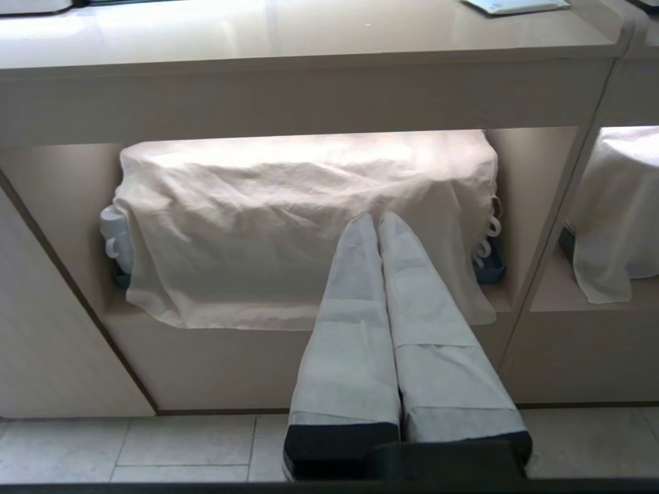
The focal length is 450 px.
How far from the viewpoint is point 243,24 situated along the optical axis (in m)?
0.624

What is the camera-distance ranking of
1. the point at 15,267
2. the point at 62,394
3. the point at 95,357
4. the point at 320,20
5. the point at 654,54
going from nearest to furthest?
the point at 654,54 < the point at 320,20 < the point at 15,267 < the point at 95,357 < the point at 62,394

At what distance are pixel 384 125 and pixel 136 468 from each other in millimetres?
1019

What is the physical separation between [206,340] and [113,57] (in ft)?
1.830

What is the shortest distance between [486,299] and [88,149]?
2.675 ft

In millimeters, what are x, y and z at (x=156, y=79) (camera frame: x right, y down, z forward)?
(-208, -201, 543)

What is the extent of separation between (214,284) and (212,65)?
1.565 ft

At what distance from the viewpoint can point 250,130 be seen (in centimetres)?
59.1

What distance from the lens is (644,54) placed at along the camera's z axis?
511mm

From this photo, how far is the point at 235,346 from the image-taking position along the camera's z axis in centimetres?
93.0

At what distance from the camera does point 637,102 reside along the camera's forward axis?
1.829 ft

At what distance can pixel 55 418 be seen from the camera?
1.150 m

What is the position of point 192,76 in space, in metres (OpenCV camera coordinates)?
(-0.163, -0.204, 0.539)

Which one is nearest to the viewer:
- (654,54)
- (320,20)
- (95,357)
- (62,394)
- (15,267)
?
(654,54)

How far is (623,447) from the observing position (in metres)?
1.059

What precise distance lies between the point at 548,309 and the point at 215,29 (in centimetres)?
75.9

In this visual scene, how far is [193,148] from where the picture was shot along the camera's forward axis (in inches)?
36.59

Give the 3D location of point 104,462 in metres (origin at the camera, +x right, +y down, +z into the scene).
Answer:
(-0.554, 0.532, 1.102)

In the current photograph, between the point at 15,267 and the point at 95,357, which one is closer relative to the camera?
the point at 15,267

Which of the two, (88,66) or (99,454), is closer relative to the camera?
(88,66)

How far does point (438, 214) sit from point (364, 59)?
0.366 m

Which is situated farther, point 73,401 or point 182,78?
point 73,401

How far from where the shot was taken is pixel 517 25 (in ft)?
1.856
